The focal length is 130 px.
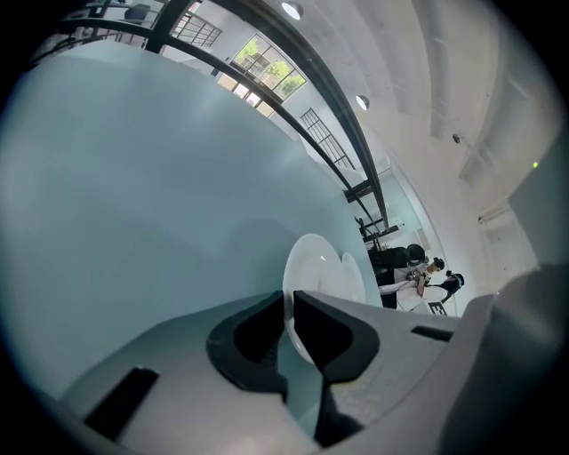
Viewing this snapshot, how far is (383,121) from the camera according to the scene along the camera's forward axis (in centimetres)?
355.2

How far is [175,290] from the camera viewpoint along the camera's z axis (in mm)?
76

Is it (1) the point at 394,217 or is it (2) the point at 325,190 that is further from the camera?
(1) the point at 394,217

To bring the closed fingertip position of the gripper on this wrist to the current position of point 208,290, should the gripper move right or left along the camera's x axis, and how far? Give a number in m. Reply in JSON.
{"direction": "left", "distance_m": 0.070}

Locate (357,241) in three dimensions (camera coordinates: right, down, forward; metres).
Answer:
(0.332, 0.070, 0.580)

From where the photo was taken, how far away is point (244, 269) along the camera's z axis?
128 millimetres

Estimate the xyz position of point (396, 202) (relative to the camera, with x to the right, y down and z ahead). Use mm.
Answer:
(4597, -1002, 4631)

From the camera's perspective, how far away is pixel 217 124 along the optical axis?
0.570 feet

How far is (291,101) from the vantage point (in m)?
5.513

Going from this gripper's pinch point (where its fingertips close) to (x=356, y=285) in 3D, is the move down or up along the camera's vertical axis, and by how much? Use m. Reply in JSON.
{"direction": "down", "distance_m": 0.091}

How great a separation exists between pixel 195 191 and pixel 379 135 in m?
6.052

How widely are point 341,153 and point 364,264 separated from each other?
5.641m

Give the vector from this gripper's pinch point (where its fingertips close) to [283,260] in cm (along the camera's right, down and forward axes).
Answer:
(-1.2, -0.8, 6.3)

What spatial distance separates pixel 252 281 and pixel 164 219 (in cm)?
9.8

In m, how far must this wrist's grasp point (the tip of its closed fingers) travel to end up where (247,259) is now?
0.057

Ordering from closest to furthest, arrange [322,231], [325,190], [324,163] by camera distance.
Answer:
[322,231] → [325,190] → [324,163]

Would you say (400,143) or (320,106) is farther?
(320,106)

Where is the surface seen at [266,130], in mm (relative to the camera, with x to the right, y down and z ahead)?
(-51, -252, 307)

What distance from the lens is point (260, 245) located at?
156mm

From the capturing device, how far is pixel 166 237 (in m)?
0.084

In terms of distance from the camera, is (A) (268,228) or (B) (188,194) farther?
(A) (268,228)

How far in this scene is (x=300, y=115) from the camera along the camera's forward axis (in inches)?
245.91

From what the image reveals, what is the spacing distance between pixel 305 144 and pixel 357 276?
647.5cm

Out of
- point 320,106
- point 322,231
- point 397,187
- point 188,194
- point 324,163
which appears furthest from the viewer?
point 320,106

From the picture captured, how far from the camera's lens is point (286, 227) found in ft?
0.686

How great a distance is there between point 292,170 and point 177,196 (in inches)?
10.67

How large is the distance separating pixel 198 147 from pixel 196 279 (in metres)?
0.151
